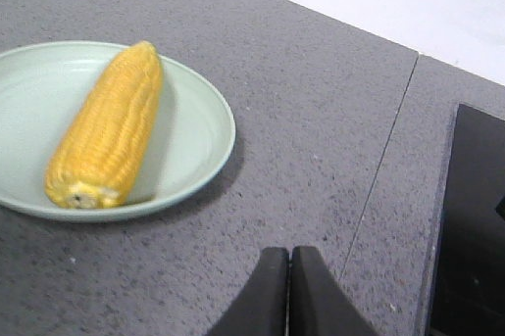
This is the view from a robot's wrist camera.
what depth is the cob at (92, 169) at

28.0 centimeters or so.

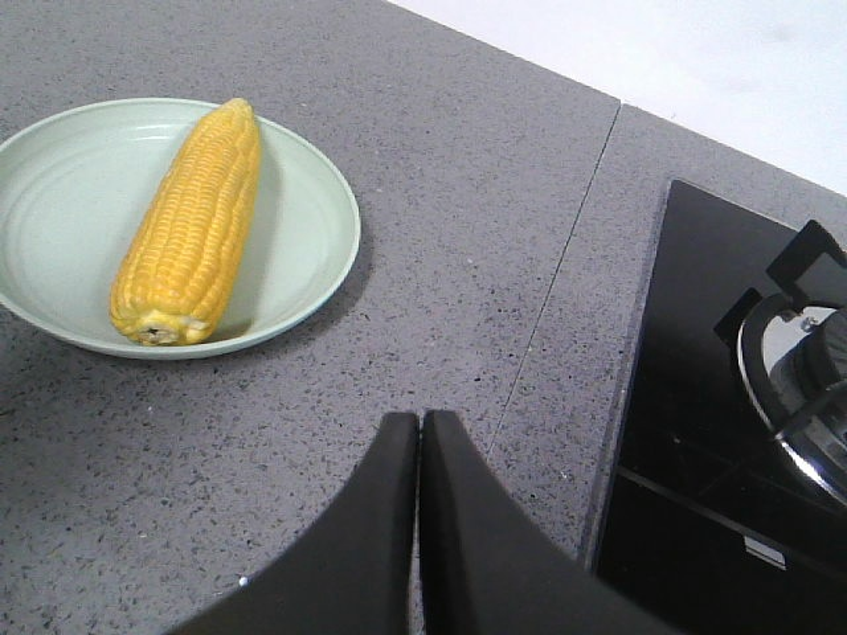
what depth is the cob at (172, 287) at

28.9 centimeters or so.

